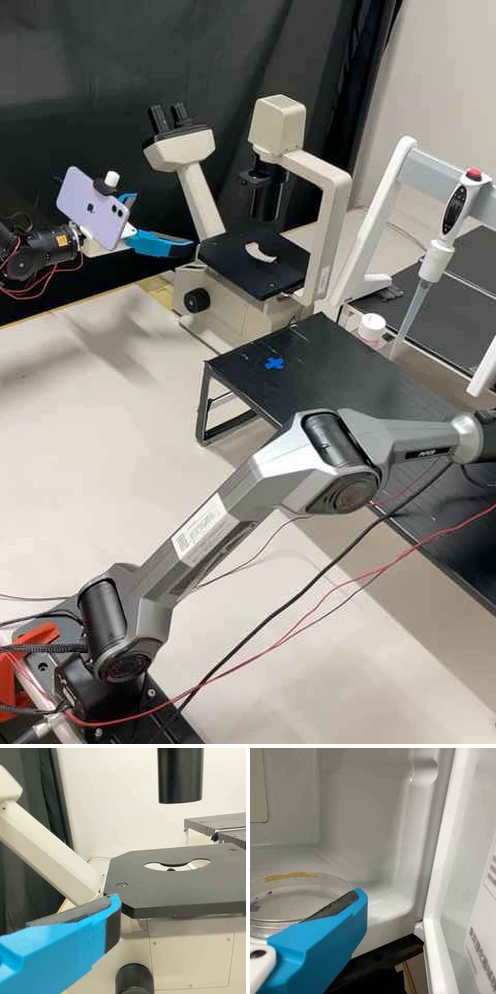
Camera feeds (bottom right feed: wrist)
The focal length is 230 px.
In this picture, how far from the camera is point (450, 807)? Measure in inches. 7.5
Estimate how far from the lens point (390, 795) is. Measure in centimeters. 25.4
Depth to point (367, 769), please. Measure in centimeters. 28.3
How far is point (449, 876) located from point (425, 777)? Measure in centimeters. 9.3
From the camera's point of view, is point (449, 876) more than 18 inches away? no
